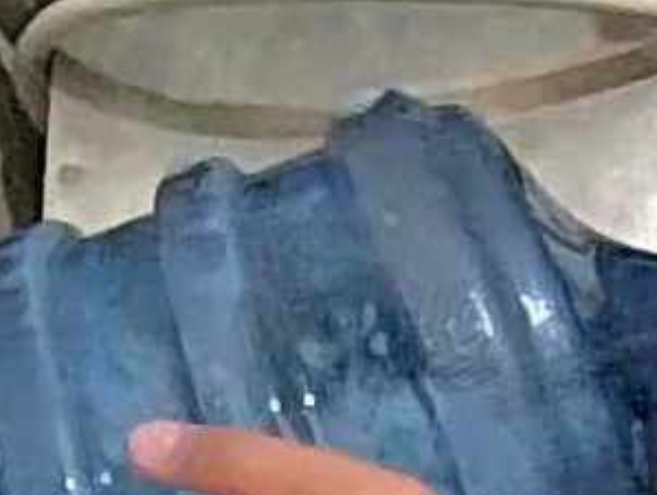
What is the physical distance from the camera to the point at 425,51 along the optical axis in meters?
0.81

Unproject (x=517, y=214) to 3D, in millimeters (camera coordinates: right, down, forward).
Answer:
(69, -12, 547)

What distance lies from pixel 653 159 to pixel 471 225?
0.27 meters

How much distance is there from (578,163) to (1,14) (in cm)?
35.0

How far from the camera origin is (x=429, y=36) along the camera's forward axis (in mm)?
811

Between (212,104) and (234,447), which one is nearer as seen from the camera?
(234,447)

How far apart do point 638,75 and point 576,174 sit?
0.07 meters

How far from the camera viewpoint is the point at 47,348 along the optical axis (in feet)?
1.68

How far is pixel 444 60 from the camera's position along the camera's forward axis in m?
0.81

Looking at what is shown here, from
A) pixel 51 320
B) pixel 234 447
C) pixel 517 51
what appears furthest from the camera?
pixel 517 51

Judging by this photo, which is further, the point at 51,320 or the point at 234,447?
the point at 51,320

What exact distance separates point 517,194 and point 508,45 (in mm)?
271

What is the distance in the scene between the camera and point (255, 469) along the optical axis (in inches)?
17.95

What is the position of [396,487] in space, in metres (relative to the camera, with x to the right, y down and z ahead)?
(0.021, 0.073, 0.457)

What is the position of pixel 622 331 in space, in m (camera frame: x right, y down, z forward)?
(0.108, 0.030, 0.548)

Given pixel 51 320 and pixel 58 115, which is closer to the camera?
pixel 51 320

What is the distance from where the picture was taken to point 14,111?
3.013 feet

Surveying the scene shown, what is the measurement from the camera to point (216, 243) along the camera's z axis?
508 millimetres

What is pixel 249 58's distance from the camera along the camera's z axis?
815mm

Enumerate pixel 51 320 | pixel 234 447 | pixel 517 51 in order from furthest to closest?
pixel 517 51, pixel 51 320, pixel 234 447

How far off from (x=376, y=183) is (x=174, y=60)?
310mm

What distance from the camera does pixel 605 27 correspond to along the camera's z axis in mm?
797

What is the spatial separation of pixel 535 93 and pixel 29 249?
1.111 ft
